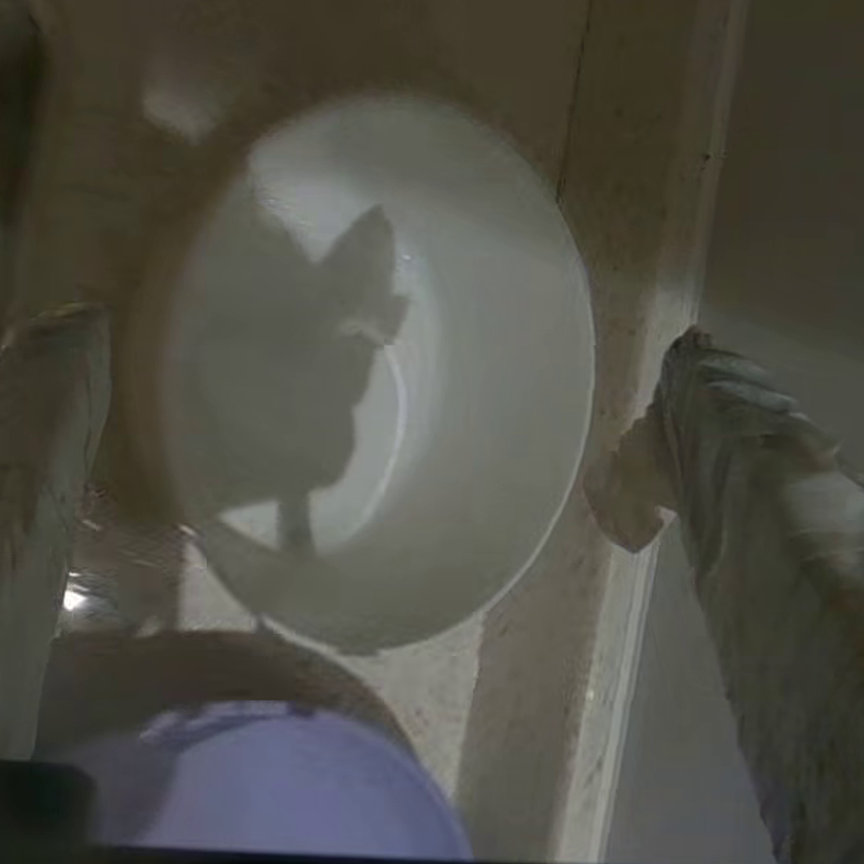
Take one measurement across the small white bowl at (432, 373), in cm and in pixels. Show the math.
Actual size ≈ 11.6 cm
Opposite edges: (159, 365), (592, 379)
Size in the image = √((592 - 159)² + (379 - 365)²) = 433 px
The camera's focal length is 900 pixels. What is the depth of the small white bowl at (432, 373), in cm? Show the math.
Distance = focal length · actual size / size in the image = 900 · 11.6 / 433 = 24.1 cm
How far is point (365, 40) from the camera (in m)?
0.256
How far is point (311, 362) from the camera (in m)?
0.248
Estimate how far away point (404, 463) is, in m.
0.258
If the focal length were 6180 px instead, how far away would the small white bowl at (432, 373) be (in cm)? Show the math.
Distance = focal length · actual size / size in the image = 6180 · 11.6 / 433 = 165.6 cm
